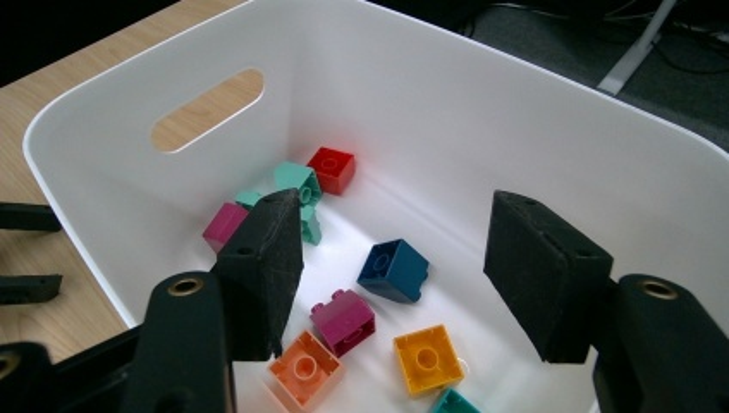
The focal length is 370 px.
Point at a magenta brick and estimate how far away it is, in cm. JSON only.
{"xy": [343, 319], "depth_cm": 22.0}
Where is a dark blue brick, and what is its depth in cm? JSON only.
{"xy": [394, 269], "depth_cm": 23.8}
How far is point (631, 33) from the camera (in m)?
1.553
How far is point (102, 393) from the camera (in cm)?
6.1
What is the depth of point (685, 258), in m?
0.146
